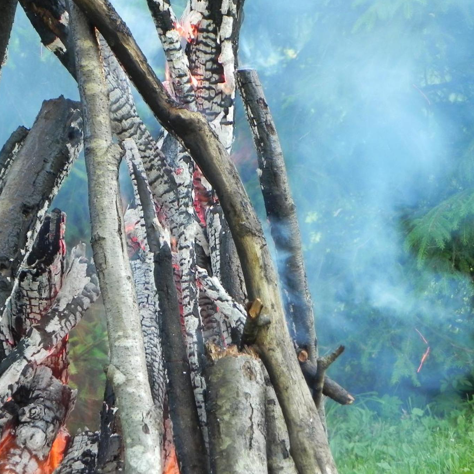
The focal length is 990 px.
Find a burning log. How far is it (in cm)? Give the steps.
Position in the image: (280, 211)
Endpoints: (249, 68), (314, 363)
Size in the image = √((314 − 249)² + (363 − 68)²) = 302 px
Physical size ≈ 90.2 cm
Distance from the camera = focal length × physical size ÷ size in the image = 990 × 90.2 ÷ 302 = 295.7 cm
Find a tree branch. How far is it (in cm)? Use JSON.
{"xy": [115, 262], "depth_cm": 234.6}
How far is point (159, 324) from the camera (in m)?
2.712
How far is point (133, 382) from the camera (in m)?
2.237
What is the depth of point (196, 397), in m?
2.641
